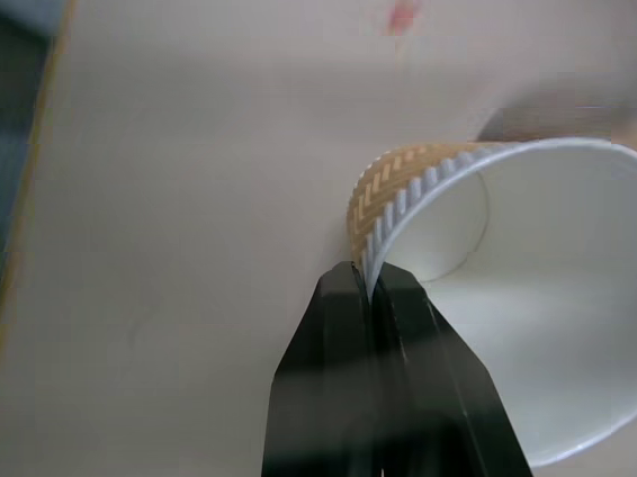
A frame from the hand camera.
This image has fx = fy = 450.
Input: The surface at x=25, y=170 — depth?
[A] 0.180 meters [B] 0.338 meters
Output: [A] 0.180 meters
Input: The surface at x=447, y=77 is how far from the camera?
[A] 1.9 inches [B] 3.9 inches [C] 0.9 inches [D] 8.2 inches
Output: [D] 8.2 inches
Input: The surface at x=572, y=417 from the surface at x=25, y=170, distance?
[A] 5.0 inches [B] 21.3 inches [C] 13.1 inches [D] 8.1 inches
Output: [D] 8.1 inches
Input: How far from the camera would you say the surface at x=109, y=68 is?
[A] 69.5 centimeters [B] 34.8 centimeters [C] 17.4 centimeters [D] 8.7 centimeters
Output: [C] 17.4 centimeters
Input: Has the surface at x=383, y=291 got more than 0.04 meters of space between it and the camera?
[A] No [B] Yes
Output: [B] Yes
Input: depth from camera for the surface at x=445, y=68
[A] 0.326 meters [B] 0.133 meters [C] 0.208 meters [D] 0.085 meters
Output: [C] 0.208 meters
